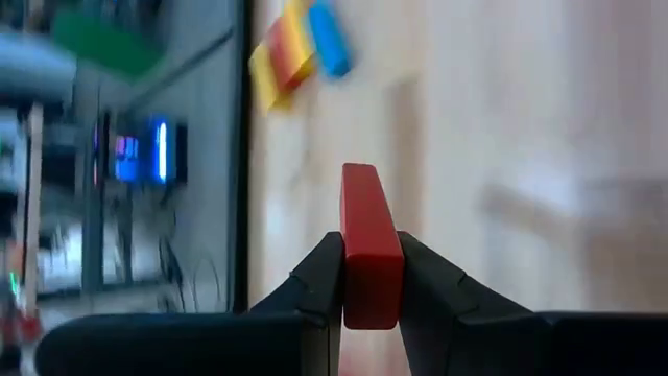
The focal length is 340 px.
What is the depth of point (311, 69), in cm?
33.2
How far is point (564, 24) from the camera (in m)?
0.187
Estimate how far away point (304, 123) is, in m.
0.342
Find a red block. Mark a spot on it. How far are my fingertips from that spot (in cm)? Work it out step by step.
Where the fingertips would meet: at (368, 250), depth ≈ 11.0 cm
Red block: at (374, 254), depth ≈ 8.4 cm
Ahead = object depth - fingertip depth = 8.4 - 11.0 = -2.6 cm
Right of the fingertips ≈ -0.1 cm
Down from the fingertips ≈ -0.3 cm
Total distance = sqrt(ahead^2 + right^2 + down^2) = sqrt((-2.6)^2 + (-0.1)^2 + (-0.3)^2) = 2.6 cm
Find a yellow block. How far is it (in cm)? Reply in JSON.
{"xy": [275, 99], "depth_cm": 35.6}
